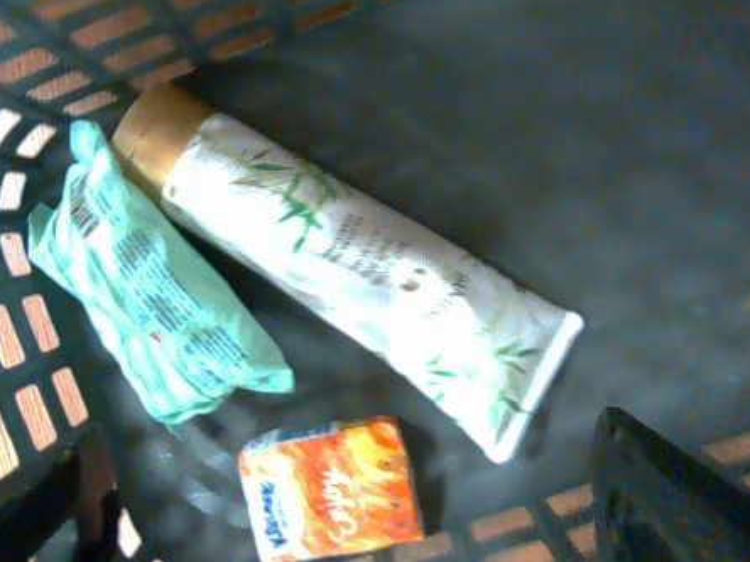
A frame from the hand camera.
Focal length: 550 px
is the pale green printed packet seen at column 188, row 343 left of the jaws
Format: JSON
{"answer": true}
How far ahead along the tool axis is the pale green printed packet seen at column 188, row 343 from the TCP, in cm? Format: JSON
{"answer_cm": 10.6}
